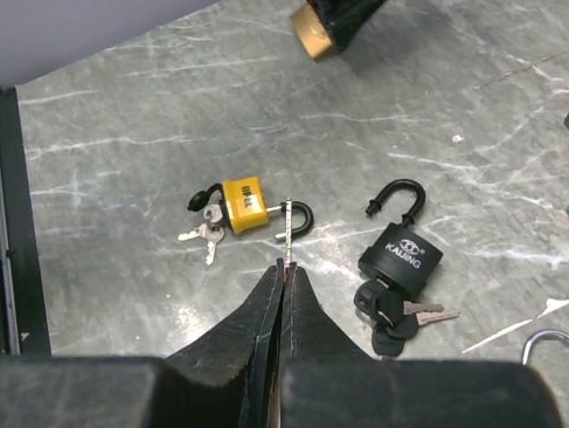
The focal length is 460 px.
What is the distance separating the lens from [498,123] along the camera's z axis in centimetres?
44.3

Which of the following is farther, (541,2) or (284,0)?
(284,0)

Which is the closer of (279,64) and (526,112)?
(526,112)

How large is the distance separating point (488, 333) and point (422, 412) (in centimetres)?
37.3

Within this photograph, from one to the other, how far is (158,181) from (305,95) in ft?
0.600

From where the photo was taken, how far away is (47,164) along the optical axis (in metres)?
0.528

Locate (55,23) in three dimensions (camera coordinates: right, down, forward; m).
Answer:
(-0.286, -0.237, 0.584)

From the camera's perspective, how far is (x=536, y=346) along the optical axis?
13.73 inches

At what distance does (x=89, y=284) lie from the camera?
44.8 centimetres

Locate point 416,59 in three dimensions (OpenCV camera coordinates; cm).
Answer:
(14.4, -16.9, 49.8)

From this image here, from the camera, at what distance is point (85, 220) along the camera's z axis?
19.01 inches

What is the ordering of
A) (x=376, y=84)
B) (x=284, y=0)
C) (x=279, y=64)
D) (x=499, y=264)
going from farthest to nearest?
(x=284, y=0) → (x=279, y=64) → (x=376, y=84) → (x=499, y=264)

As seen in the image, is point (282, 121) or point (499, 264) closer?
point (499, 264)

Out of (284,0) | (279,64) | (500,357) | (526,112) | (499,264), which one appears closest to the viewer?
(500,357)

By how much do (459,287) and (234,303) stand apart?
0.196 meters

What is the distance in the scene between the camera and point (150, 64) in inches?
22.40

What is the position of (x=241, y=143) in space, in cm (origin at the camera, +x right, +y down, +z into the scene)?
(-4.5, -7.5, 48.9)

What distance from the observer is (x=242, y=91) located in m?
0.522

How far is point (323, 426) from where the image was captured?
1.20 inches

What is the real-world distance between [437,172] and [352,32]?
0.176m

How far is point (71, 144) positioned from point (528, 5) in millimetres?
541

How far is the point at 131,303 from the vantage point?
0.431 meters

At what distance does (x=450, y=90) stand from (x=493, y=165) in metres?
0.098
